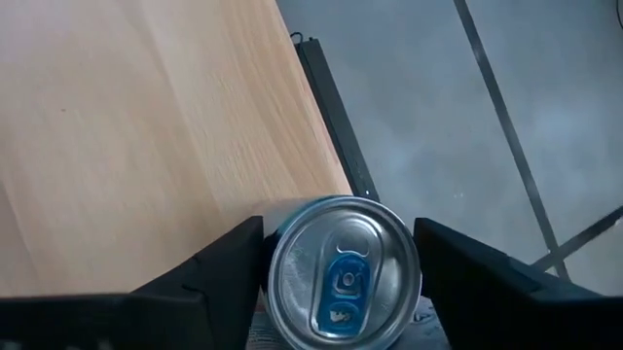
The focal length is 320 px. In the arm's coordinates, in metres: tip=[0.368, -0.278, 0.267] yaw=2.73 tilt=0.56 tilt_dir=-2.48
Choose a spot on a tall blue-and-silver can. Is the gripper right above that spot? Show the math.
Tall blue-and-silver can: at (343, 272)
Spot straight below the gripper: (348, 228)
Error right in the image ≈ -0.006 m
Error up in the image ≈ -0.014 m
Image right, in the arm's axes = (cos(yaw), sin(yaw)) = (cos(2.73), sin(2.73)) = (-0.916, 0.400)
Image up, in the arm's axes = (-sin(yaw), cos(yaw)) = (-0.400, -0.916)
Move = error right × image right + error up × image up = -0.006 × (-0.916, 0.400) + (-0.014) × (-0.400, -0.916) = (0.011, 0.010) m
New position = tip + move = (0.368, -0.278) + (0.011, 0.010) = (0.379, -0.268) m
Length of the move = √(0.011² + 0.010²) = 0.015 m
Lined up (within 0.02 m)? 0.015 < 0.02, so yes
